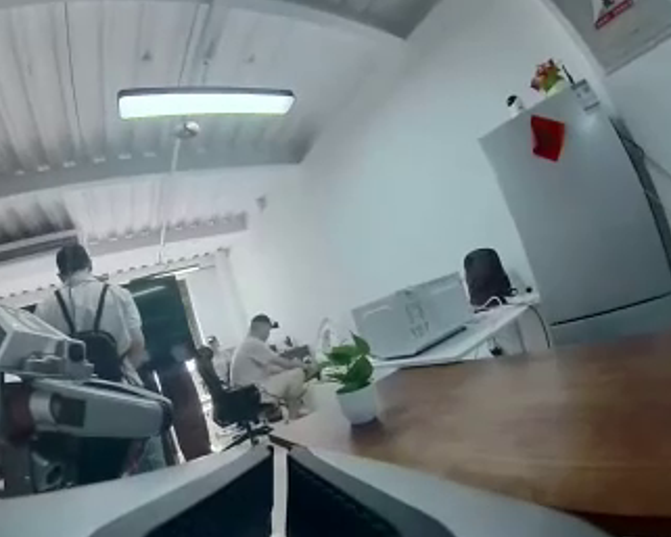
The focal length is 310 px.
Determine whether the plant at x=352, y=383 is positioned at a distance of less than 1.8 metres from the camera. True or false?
true
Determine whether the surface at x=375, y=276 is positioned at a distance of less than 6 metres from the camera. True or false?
true
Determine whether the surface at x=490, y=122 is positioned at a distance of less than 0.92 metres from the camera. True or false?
false
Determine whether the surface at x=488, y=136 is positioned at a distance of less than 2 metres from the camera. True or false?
true
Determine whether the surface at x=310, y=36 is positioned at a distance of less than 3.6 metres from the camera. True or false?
true
